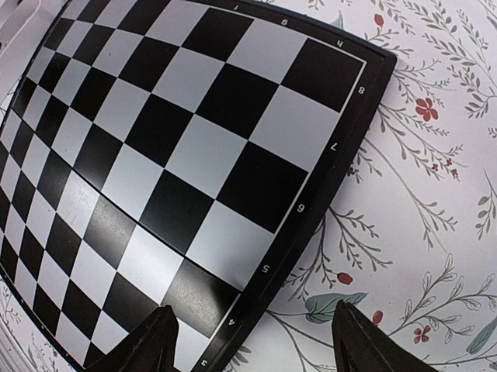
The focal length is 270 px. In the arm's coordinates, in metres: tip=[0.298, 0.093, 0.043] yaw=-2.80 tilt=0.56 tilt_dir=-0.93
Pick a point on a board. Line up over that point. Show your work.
Board: pixel (182, 136)
Spot straight below the gripper: (261, 301)
Offset right in the image ≈ -0.037 m
Offset up in the image ≈ 0.080 m
Image right, in the arm's axes = (cos(yaw), sin(yaw)) = (cos(-2.80), sin(-2.80)) = (-0.942, -0.335)
Image up, in the arm's axes = (-sin(yaw), cos(yaw)) = (0.335, -0.942)
Move = offset right × image right + offset up × image up = -0.037 × (-0.942, -0.335) + 0.080 × (0.335, -0.942) = (0.062, -0.063) m
New position = tip + move = (0.298, 0.093) + (0.062, -0.063) = (0.360, 0.030) m
Length of the move = √(0.062² + (-0.063)²) = 0.088 m
Already lined up (within 0.02 m)? 0.088 ≥ 0.02, so no
